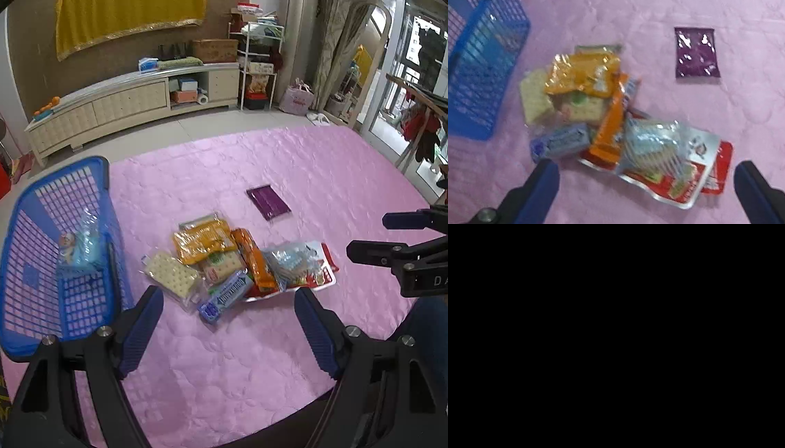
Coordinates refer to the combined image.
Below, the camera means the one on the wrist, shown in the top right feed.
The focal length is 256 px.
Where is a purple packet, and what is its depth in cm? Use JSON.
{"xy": [697, 53], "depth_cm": 31.3}
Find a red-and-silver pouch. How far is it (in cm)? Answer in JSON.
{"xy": [687, 177], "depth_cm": 23.8}
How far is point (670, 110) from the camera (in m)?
0.288
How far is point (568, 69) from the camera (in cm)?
31.0
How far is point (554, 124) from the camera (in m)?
0.294
